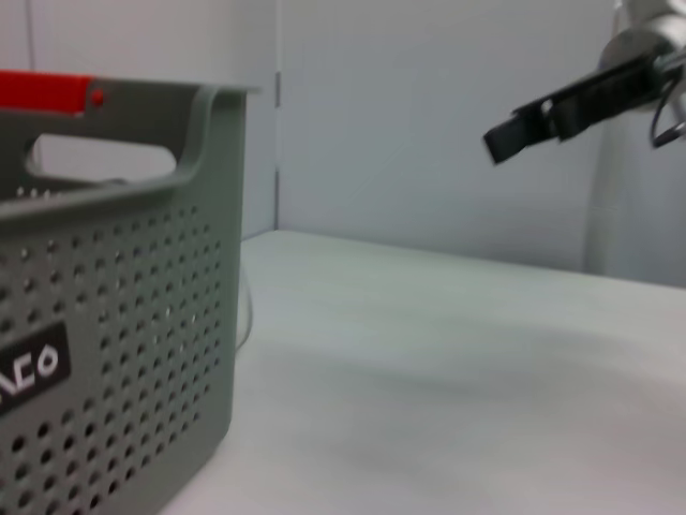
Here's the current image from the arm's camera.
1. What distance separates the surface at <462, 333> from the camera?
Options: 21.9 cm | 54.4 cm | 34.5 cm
54.4 cm
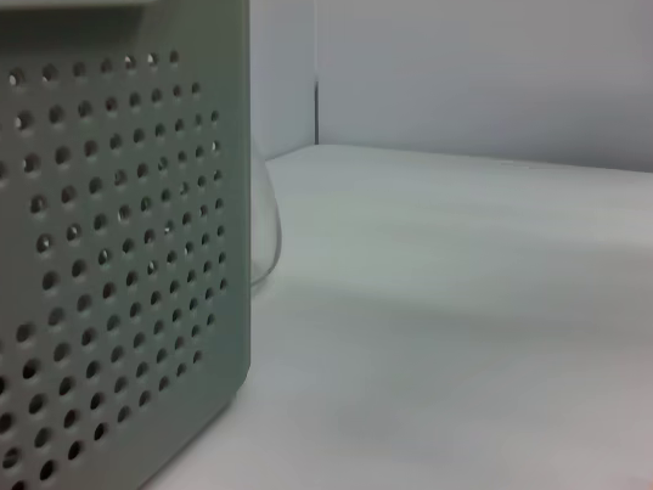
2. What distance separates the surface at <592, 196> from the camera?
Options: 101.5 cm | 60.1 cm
60.1 cm
